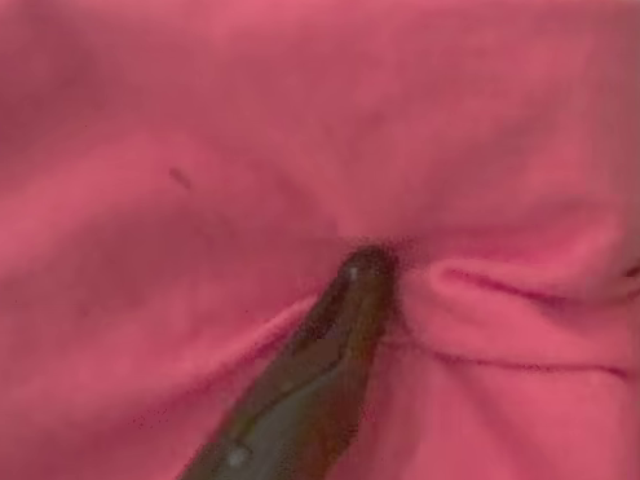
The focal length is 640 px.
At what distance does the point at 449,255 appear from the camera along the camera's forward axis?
0.089 m

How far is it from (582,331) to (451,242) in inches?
0.85

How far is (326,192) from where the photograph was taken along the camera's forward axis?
0.302 feet

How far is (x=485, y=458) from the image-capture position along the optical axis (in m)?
0.085

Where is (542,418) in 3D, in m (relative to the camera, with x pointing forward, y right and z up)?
(0.079, 0.028, -0.023)

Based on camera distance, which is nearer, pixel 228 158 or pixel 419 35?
pixel 419 35

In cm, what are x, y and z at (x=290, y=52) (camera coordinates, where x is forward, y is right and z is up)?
(8.3, -0.4, 2.4)

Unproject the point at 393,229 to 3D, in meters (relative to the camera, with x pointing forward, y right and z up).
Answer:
(0.090, 0.010, 0.001)

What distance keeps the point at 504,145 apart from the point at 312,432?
0.041 m

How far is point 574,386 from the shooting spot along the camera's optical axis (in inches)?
3.04

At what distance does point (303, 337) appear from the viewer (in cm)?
8.7

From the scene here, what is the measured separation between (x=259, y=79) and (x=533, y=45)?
0.116ft

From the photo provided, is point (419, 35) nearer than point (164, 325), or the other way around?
point (419, 35)

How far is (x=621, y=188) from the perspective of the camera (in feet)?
0.239

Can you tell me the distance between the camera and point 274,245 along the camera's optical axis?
100 millimetres

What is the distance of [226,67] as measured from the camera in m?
0.088

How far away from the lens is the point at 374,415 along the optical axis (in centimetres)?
9.6

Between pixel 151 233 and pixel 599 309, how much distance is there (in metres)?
0.069

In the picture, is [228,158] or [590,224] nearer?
[590,224]
